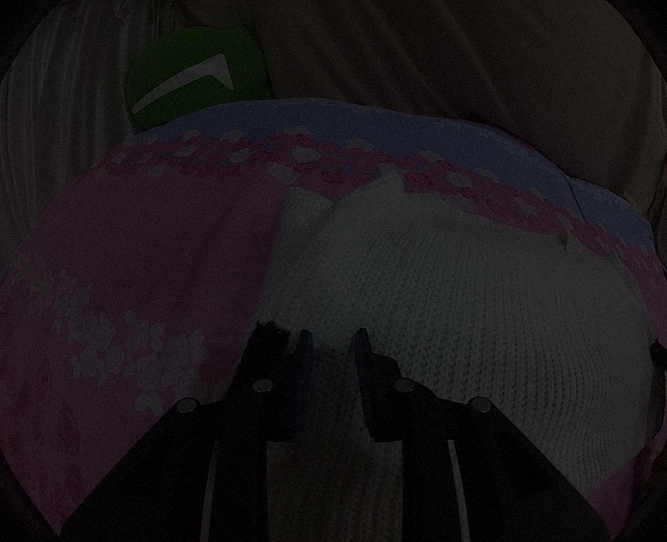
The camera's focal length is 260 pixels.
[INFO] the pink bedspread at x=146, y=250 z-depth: 0.17 metres
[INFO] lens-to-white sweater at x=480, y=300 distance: 0.12 metres
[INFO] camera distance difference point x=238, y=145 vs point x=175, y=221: 0.10 metres
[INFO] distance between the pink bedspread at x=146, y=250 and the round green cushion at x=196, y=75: 0.46 metres
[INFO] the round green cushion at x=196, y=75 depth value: 0.37 metres
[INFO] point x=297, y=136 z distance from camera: 0.30 metres
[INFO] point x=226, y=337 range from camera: 0.14 metres
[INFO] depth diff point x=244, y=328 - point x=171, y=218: -0.06 metres
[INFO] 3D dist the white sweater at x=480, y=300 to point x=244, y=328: 0.13 metres
